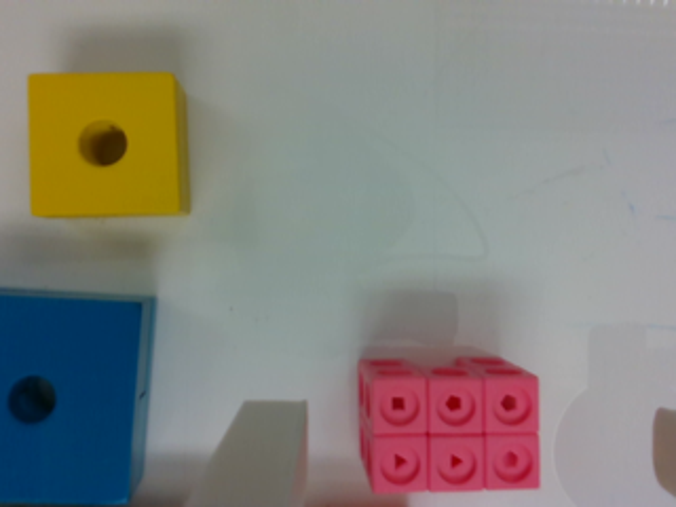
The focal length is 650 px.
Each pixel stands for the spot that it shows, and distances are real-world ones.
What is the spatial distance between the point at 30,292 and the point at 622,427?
244 mm

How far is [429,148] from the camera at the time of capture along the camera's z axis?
267 millimetres

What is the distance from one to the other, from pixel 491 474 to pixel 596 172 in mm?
132

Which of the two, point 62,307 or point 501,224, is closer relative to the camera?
point 62,307

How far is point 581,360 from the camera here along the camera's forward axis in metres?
0.270

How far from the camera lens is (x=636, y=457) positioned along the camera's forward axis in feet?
0.891

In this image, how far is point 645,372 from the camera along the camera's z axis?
0.273m

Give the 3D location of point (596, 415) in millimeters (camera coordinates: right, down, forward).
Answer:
(106, 68, 270)

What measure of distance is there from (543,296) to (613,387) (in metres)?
0.048

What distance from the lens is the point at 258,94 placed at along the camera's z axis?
0.857ft

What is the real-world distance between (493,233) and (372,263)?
5.2 cm

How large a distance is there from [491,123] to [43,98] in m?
0.170

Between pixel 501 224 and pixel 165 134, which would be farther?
pixel 501 224

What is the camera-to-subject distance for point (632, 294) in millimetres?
273

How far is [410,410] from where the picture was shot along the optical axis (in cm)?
22.7

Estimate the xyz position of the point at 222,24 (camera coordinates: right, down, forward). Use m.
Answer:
(-0.047, -0.091, 0.261)

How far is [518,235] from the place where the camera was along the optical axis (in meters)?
0.269

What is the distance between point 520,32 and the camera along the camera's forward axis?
0.889 feet

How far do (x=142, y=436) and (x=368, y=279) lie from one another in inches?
4.13

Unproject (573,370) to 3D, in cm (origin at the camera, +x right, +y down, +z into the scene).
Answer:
(9.7, 4.9, 27.0)

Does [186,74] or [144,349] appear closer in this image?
[144,349]
